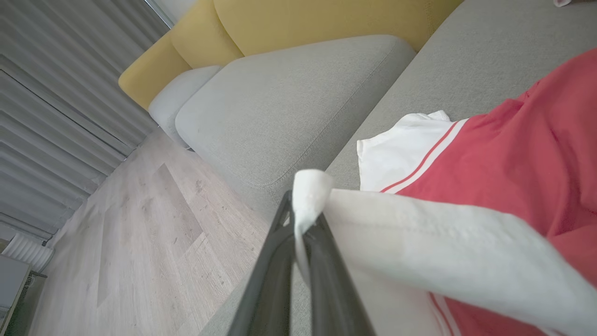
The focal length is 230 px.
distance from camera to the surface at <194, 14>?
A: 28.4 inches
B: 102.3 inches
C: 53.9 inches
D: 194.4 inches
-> C
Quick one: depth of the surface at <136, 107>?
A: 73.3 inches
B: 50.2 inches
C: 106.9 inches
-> C
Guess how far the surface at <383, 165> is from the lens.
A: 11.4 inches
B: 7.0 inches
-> A
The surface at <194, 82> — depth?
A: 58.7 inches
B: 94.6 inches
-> A
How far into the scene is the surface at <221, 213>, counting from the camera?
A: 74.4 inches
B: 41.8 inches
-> B
